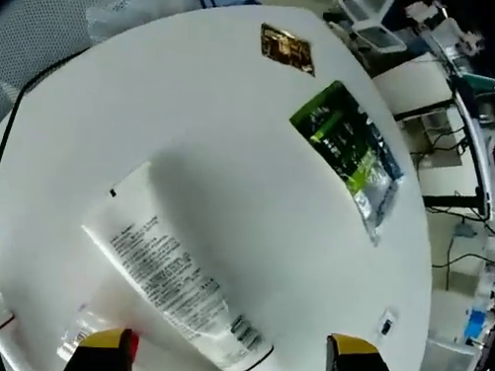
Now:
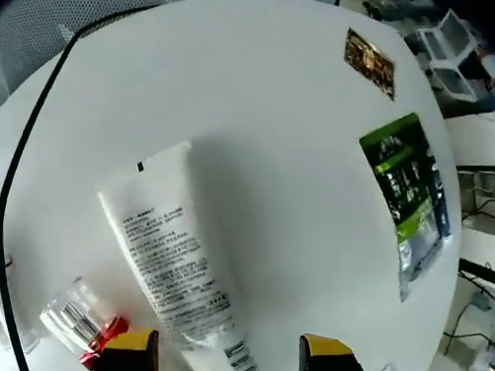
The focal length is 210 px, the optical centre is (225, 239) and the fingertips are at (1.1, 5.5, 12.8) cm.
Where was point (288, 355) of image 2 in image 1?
[292, 320]
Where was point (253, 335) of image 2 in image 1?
[250, 307]
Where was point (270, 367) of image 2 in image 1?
[275, 334]
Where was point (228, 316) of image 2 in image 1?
[221, 295]
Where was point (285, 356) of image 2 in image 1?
[288, 321]
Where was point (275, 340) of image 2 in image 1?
[271, 310]
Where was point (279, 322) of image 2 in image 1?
[268, 291]
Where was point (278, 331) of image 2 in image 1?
[270, 300]
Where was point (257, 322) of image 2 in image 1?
[249, 297]
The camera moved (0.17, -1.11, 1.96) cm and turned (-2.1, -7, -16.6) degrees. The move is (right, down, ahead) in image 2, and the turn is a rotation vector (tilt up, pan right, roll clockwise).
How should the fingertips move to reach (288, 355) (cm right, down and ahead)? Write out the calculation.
Match in image 1: (292, 320)
Lens distortion: too large to triangulate
Estimated depth ≈ 14.2 cm
Right of the camera ≈ 5.0 cm
Down from the camera ≈ 9.2 cm
From the fingertips = (right, down, depth) - fingertips = (5.0, 9.2, 14.2) - (1.1, 5.5, 12.8) = (3.9, 3.7, 1.4) cm
Between the fingers? no
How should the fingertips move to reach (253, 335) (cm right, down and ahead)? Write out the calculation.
Match in image 1: (250, 307)
Lens distortion: too large to triangulate
Estimated depth ≈ 13.5 cm
Right of the camera ≈ 2.0 cm
Down from the camera ≈ 6.8 cm
From the fingertips = (right, down, depth) - fingertips = (2.0, 6.8, 13.5) - (1.1, 5.5, 12.8) = (0.9, 1.3, 0.7) cm
Between the fingers? maybe
